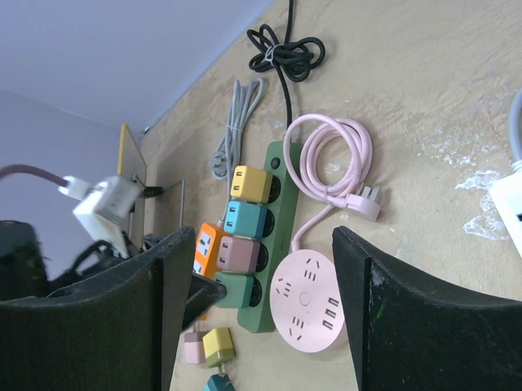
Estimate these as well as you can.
1. Checking alignment with the plug seen at x=250, y=182: does the arm go left or right?
left
2. Looking at this photo, what's the depth of the plug seen at x=250, y=182 (cm)? Digits only.
39
